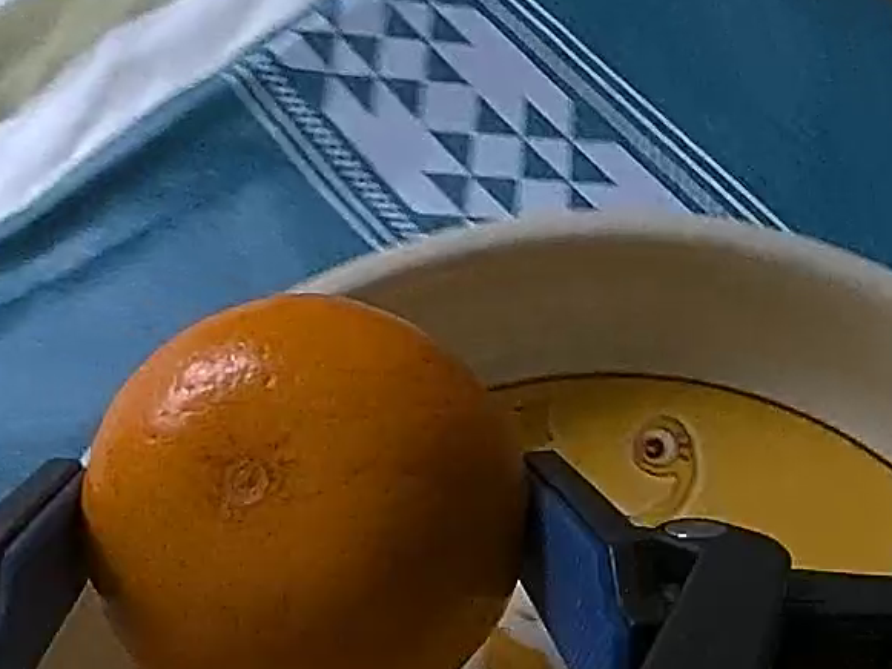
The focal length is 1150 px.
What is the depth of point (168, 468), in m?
0.125
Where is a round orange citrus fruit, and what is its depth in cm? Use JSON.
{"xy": [303, 484], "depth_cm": 12.0}
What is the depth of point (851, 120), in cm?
23.7
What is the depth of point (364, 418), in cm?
12.4
